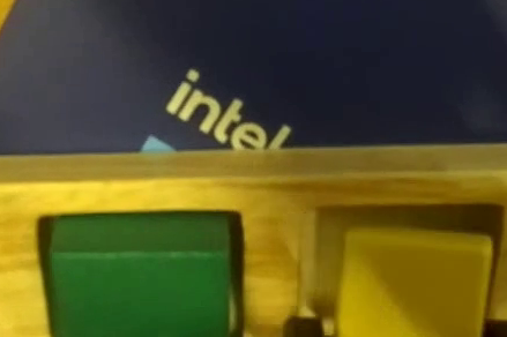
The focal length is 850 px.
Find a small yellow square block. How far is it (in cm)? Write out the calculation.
Position in the image: (417, 272)
Opposite edges: (335, 308), (483, 319)
Size in pixels = sqrt((483 - 335)^2 + (319 - 308)^2) = 148 px
Actual size ≈ 2.8 cm
Depth = focal length * actual size / size in pixels = 850 * 2.8 / 148 = 16.1 cm
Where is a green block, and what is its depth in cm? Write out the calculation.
Position in the image: (140, 281)
Opposite edges: (49, 309), (230, 303)
Size in pixels = sqrt((230 - 49)^2 + (309 - 303)^2) = 181 px
Actual size ≈ 3.3 cm
Depth = focal length * actual size / size in pixels = 850 * 3.3 / 181 = 15.5 cm
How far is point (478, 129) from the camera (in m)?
0.170
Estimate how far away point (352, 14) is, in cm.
15.6
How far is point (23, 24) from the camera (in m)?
0.153
